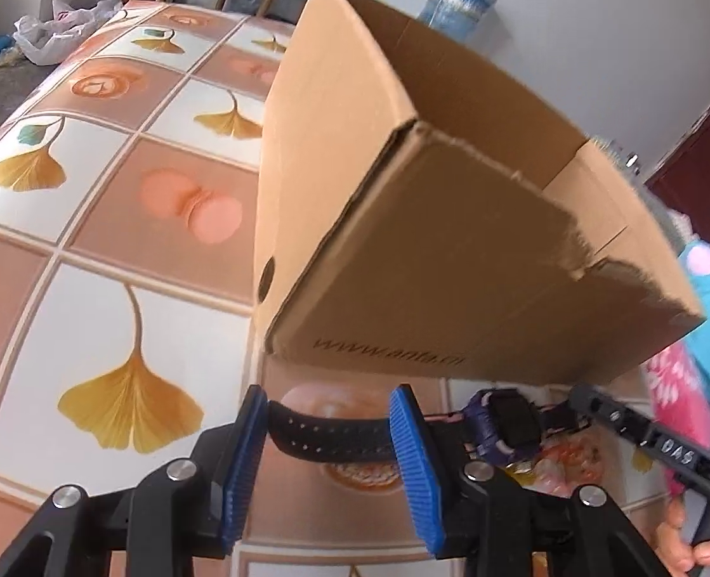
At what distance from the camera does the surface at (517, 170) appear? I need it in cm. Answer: 36.2
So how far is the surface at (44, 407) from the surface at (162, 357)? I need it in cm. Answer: 5.2
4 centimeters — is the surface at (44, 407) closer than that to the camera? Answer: no
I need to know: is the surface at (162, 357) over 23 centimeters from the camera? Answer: no
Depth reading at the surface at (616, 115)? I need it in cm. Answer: 193.7
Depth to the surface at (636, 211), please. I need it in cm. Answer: 28.4
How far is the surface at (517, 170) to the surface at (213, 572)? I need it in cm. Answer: 40.2
